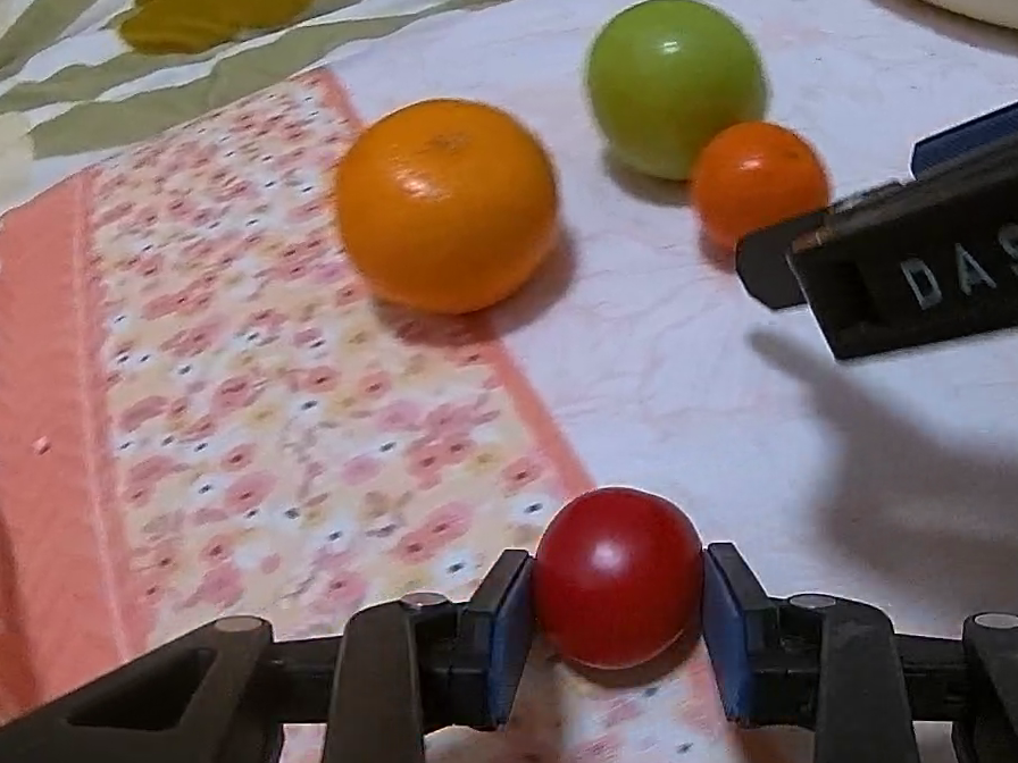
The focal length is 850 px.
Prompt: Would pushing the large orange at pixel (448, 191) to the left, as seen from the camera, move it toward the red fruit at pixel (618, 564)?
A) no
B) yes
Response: A

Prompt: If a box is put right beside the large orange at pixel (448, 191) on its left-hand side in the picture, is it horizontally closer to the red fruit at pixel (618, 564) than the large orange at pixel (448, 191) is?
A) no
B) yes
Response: A

